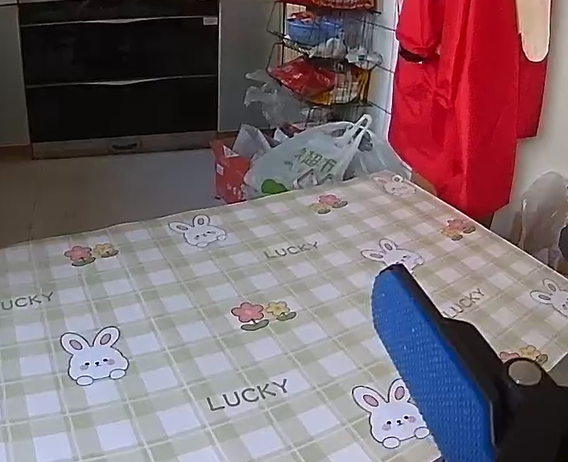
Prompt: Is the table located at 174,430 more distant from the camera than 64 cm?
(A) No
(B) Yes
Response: A

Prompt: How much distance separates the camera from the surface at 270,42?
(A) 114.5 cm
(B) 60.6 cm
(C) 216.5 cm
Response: C

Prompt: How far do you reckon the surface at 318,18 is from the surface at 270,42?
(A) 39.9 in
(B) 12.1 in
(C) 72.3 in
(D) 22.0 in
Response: D

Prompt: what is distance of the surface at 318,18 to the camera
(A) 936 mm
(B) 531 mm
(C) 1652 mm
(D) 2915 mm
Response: C

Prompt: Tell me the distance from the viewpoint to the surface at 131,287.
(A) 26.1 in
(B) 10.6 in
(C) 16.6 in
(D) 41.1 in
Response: A

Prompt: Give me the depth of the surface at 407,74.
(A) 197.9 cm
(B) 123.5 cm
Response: B

